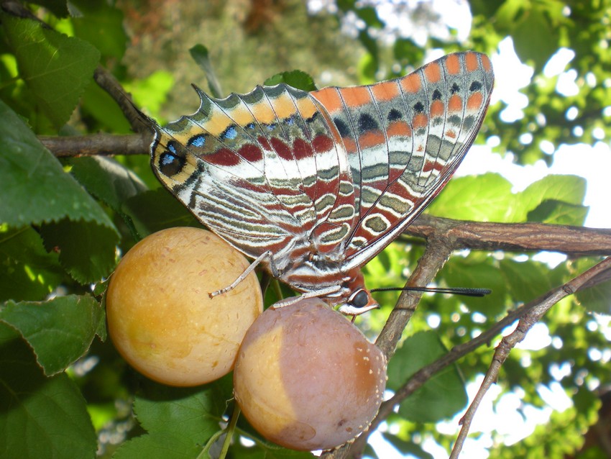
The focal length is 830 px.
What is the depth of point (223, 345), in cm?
13.3
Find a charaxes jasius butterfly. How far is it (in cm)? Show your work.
Position in the image: (323, 170)
Edges: (188, 207), (481, 121)
Span in the image = √((481 − 188)² + (207 − 121)²) = 305 px
Actual span ≈ 5.5 cm
Distance from the camera = focal length × actual span ÷ span in the image = 830 × 5.5 ÷ 305 = 15.0 cm
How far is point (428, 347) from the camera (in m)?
0.19
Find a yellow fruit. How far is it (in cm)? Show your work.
Position in the image: (180, 306)
Edges: (169, 384), (193, 229)
Span in the image = √((193 − 169)² + (384 − 229)²) = 157 px
Actual span ≈ 2.5 cm
Distance from the camera = focal length × actual span ÷ span in the image = 830 × 2.5 ÷ 157 = 13.2 cm
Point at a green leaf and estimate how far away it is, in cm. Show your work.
Position in the image: (435, 388)
Edges: (408, 337), (443, 419)
Span in the image = √((443 − 408)² + (419 − 337)²) = 89 px
Actual span ≈ 2.0 cm
Distance from the camera = focal length × actual span ÷ span in the image = 830 × 2.0 ÷ 89 = 18.7 cm
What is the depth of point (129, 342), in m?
0.13
